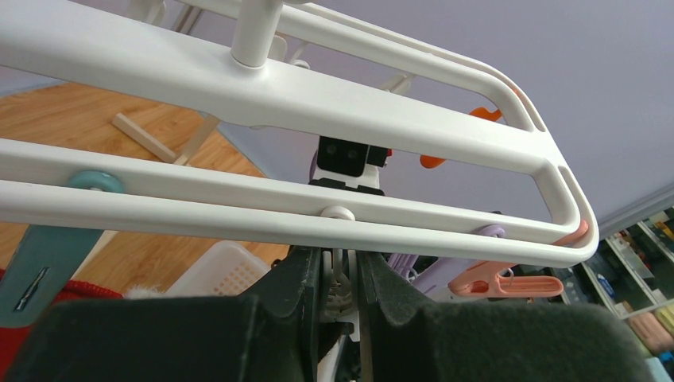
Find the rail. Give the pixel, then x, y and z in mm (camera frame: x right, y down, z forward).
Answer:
(238,215), at (-28, 6, 93)

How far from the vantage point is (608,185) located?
0.755 meters

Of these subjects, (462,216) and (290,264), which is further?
(462,216)

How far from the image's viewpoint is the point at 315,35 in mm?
174

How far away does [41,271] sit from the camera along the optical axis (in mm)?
99

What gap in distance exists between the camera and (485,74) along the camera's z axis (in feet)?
0.687

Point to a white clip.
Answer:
(342, 274)

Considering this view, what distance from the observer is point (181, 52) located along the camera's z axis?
0.111 meters

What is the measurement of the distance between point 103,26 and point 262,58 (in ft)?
0.158

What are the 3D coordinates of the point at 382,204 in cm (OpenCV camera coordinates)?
(1.4, 0.3, 11.8)

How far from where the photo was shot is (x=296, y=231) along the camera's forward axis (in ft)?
0.326

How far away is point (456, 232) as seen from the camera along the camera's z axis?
0.441ft

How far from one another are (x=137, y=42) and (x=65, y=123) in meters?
0.617

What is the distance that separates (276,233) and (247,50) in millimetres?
64

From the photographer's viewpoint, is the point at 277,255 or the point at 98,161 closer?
the point at 98,161

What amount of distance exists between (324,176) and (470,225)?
0.575 feet

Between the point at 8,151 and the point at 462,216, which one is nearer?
the point at 8,151

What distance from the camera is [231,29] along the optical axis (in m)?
0.792

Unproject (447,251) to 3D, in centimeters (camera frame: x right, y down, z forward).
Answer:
(3.8, 2.0, 12.4)
